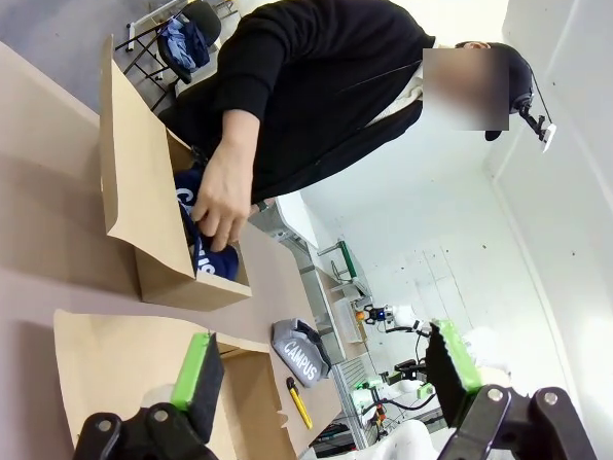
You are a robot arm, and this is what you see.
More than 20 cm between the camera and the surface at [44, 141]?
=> Yes
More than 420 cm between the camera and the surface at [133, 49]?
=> No
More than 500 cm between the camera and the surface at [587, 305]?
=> No
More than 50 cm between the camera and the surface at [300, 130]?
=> Yes
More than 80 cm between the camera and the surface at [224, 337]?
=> No
